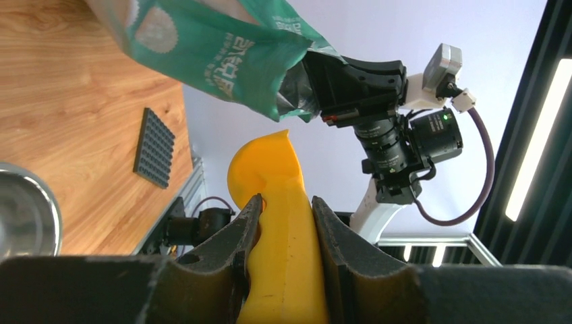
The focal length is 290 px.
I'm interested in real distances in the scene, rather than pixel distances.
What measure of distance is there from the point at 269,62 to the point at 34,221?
263 millimetres

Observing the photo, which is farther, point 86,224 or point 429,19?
point 429,19

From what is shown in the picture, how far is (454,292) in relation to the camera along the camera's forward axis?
0.105 feet

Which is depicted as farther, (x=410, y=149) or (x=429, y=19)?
(x=429, y=19)

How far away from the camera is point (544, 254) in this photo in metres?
2.019

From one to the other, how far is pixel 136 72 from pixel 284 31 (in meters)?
0.402

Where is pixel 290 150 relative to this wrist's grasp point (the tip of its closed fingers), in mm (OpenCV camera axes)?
(1, -26, 23)

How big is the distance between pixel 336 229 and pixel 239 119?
0.806m

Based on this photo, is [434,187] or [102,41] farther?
[434,187]

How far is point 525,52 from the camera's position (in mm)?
779

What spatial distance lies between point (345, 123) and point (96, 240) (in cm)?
38.5

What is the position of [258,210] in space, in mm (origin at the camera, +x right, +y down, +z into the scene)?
(-13, 18, 117)

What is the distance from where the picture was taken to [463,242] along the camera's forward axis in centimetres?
101.6

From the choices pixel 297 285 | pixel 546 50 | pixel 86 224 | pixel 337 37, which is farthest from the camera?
pixel 546 50

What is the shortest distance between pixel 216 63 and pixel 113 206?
331 millimetres

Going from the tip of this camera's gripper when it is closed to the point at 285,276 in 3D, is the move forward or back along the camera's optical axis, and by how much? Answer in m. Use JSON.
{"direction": "back", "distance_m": 0.068}

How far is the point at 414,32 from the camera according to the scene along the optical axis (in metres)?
0.766

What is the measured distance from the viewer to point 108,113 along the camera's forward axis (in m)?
0.441

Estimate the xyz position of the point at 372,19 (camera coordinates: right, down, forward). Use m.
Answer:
(0.212, -0.379, 0.757)

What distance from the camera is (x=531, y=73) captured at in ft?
6.717

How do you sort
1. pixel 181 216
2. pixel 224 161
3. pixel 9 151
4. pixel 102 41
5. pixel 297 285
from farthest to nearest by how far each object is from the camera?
pixel 224 161
pixel 181 216
pixel 102 41
pixel 9 151
pixel 297 285

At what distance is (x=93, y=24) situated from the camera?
404mm

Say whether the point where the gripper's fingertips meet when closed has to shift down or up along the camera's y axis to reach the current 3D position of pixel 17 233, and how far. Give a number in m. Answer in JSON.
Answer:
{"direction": "down", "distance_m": 0.046}

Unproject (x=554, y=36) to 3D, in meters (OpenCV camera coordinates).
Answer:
(1.769, -0.862, 1.943)

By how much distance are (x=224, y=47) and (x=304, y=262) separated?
0.221 m

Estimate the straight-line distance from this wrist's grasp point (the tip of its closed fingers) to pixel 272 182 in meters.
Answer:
0.014

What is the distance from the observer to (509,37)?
30.05 inches
